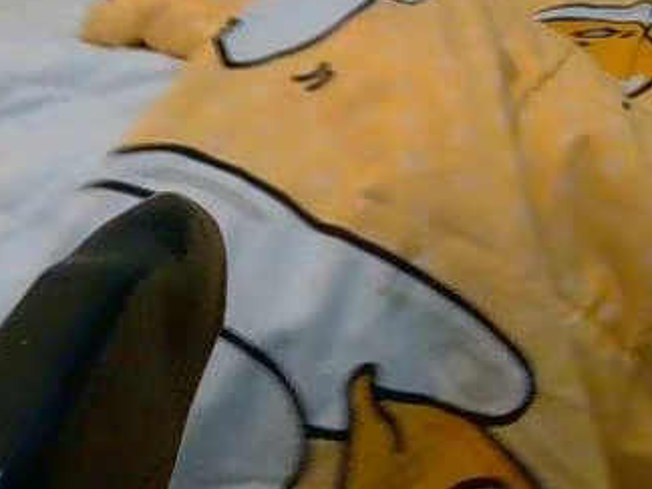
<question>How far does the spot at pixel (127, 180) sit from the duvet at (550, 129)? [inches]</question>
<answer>8.5</answer>
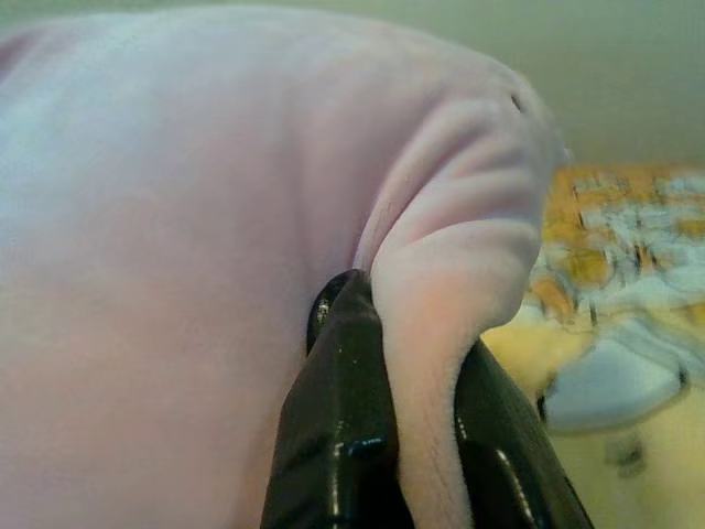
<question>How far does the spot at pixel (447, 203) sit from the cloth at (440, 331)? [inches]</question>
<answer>1.8</answer>
